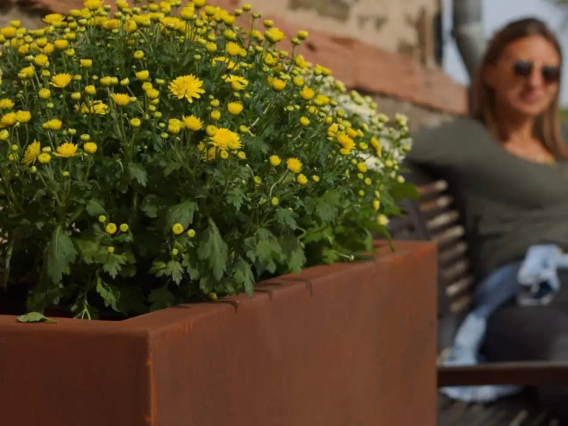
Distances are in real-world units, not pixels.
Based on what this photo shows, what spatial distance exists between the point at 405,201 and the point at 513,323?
0.56 m

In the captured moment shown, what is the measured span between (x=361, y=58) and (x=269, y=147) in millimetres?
5316

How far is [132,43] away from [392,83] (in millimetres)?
6133

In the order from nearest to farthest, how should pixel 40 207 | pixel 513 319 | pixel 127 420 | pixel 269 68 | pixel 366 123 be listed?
pixel 127 420 < pixel 40 207 < pixel 269 68 < pixel 366 123 < pixel 513 319

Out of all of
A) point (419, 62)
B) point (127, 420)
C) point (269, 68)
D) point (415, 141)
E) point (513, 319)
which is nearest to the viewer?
point (127, 420)

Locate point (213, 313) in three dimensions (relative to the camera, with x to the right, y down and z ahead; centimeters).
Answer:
(-10, 14, 256)

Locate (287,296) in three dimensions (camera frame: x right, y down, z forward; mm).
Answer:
(7, 140, 2971)

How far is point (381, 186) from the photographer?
3977 millimetres

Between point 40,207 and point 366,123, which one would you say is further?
point 366,123

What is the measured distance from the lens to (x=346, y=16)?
27.7ft

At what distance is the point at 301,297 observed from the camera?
10.0 ft

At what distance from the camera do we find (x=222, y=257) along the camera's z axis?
8.81 feet

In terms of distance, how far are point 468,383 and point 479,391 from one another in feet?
2.09

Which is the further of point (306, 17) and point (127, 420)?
point (306, 17)

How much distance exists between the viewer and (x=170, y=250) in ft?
9.07

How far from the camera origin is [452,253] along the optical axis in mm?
7242

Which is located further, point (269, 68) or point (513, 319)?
point (513, 319)

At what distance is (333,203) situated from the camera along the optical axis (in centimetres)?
323

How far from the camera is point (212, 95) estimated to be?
2850 millimetres

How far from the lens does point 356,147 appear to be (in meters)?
3.43

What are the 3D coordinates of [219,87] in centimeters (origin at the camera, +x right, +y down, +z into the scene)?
(-11, -21, 304)

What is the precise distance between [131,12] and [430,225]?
386 centimetres

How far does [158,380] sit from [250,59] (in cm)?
135
